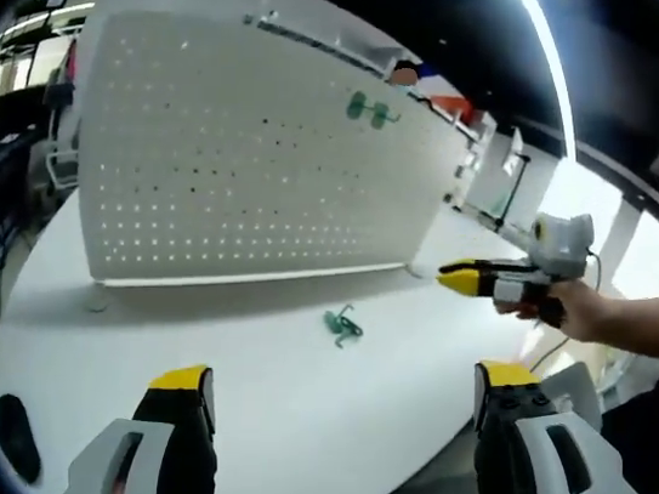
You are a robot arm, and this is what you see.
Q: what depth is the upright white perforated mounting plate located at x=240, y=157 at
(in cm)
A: ~30.8 centimeters
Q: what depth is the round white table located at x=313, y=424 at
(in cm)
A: ~23.5 centimeters
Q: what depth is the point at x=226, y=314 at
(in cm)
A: ~34.0 centimeters
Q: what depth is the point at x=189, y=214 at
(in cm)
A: ~31.1 centimeters
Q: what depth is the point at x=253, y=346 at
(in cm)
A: ~30.8 centimeters
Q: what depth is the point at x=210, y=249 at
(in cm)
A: ~35.5 centimeters
